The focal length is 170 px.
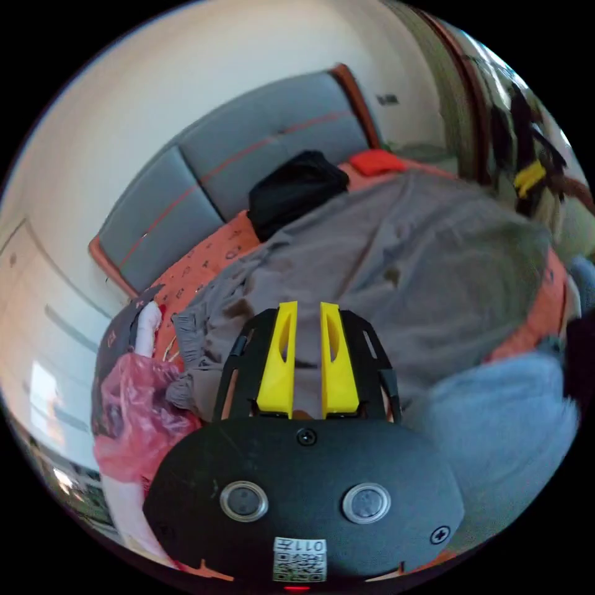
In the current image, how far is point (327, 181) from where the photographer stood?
0.503m

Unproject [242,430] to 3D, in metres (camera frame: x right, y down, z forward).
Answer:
(-0.019, 0.042, 0.047)

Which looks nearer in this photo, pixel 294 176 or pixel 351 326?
pixel 351 326

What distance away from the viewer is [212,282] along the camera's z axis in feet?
1.534

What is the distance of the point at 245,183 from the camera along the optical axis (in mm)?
775

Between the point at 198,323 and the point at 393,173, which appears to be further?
the point at 393,173

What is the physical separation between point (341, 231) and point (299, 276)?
181mm

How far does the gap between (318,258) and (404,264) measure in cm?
20.3

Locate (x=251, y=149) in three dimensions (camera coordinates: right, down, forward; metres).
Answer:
(-0.247, -0.779, 0.658)

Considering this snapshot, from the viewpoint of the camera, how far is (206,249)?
796 mm

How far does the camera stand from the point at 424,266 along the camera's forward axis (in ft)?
0.964

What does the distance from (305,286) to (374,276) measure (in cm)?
15.0

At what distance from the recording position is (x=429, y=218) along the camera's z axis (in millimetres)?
351

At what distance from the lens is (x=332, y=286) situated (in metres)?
0.362

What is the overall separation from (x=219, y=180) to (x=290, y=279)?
0.791m

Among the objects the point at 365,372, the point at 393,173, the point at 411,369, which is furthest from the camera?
the point at 393,173

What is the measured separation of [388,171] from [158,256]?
1.377 m

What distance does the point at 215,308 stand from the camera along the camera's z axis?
423 mm

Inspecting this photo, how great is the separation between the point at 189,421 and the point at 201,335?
212 mm

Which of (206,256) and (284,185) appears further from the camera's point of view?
(206,256)

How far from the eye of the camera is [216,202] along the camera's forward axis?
82.1 cm

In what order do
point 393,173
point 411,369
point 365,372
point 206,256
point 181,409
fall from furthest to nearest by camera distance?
point 206,256 → point 393,173 → point 181,409 → point 411,369 → point 365,372

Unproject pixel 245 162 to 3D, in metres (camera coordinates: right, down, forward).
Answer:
(-0.283, -0.725, 0.699)
